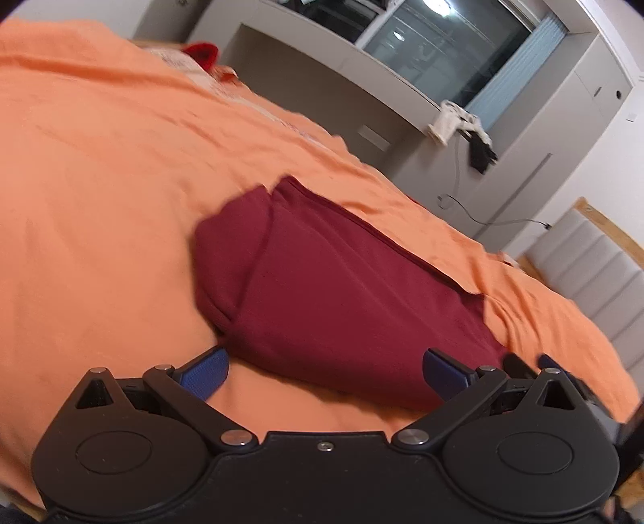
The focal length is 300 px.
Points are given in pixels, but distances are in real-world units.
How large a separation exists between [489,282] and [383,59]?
90.44 inches

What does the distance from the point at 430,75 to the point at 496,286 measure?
2.293 m

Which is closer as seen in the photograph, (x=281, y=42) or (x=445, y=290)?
(x=445, y=290)

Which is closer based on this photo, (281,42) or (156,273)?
(156,273)

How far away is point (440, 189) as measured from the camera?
179.7cm

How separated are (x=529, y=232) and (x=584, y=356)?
1.649 meters

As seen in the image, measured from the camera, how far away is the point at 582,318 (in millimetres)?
612

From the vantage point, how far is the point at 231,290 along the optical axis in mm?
170

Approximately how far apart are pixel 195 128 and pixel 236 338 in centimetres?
36.1

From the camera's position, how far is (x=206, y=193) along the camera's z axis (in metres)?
0.243

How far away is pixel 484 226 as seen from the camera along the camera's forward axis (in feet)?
6.281

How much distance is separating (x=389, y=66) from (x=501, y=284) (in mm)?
2242

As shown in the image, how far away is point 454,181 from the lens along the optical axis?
5.765ft

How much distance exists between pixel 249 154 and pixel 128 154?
9.18 inches

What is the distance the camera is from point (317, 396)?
172 mm

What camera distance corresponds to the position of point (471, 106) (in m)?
1.834

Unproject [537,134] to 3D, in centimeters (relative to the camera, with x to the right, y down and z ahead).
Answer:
(139.7, -97.8, 150.7)

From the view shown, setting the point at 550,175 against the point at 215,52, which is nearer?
the point at 215,52

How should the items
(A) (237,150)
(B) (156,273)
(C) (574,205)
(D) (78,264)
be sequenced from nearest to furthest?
(D) (78,264)
(B) (156,273)
(A) (237,150)
(C) (574,205)

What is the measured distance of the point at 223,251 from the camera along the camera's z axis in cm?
18.8

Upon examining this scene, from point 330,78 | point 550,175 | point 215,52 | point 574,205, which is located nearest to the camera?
point 215,52

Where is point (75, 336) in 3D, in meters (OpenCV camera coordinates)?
(-0.113, 0.025, 0.096)

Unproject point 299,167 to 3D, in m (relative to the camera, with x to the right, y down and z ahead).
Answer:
(-0.053, -0.192, 0.491)
